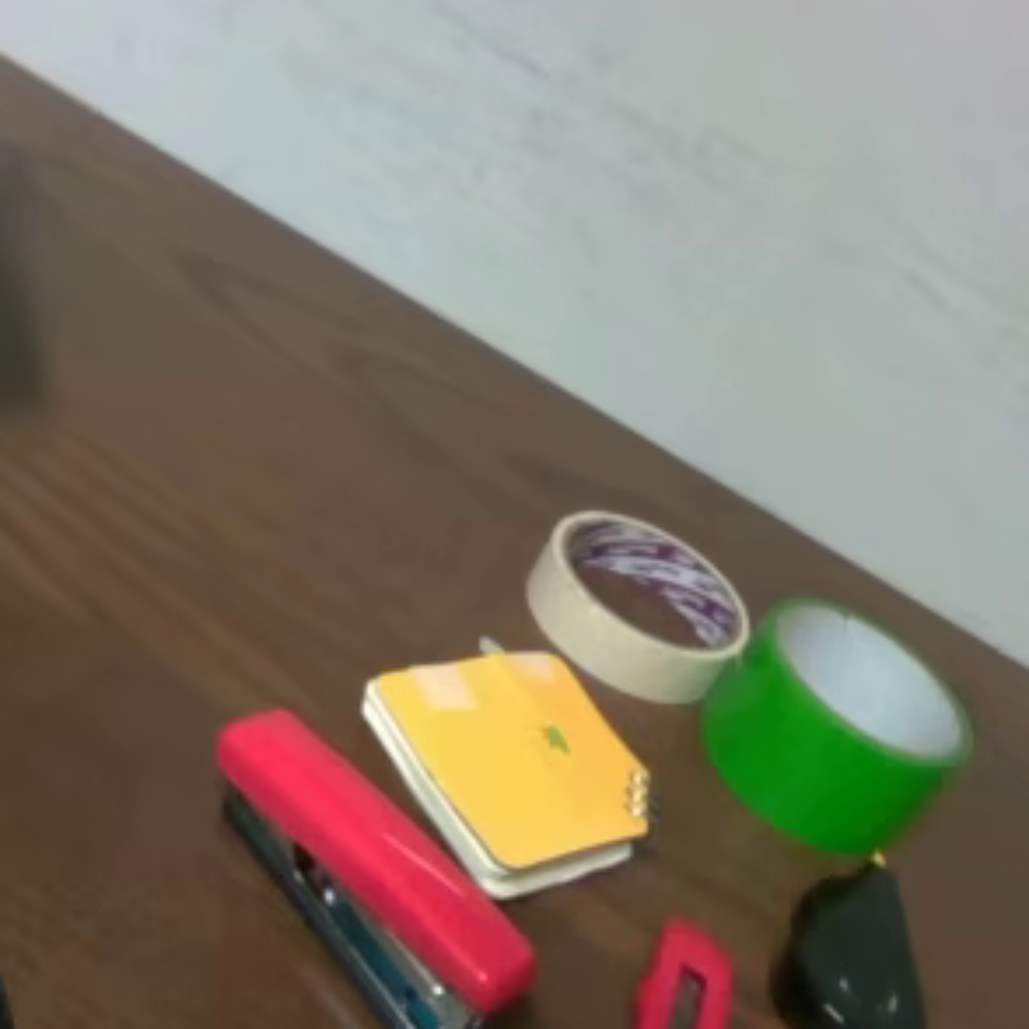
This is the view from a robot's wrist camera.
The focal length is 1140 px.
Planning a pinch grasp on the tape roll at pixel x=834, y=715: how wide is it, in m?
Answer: 0.080 m
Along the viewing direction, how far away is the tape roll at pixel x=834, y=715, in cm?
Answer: 38.5 cm
